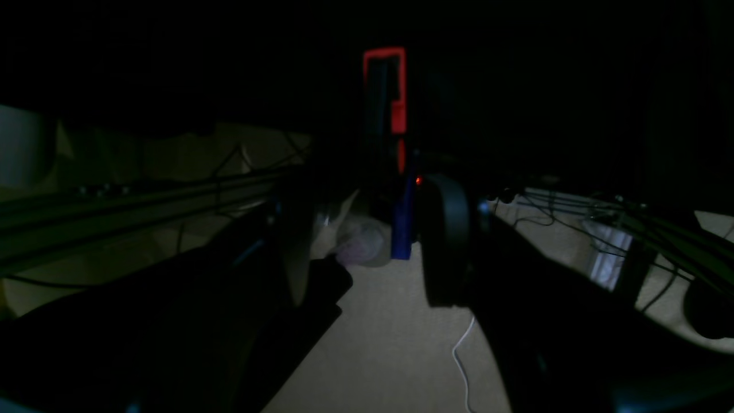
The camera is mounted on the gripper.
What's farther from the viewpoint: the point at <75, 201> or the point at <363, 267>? the point at <363, 267>
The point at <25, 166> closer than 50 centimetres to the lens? no
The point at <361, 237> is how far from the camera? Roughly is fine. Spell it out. one hundred nine centimetres
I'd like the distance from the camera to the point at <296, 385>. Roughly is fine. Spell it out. one hundred forty-nine centimetres
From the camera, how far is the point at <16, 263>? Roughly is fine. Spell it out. thirty-two centimetres
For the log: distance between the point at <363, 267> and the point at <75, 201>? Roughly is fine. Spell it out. ninety-four centimetres
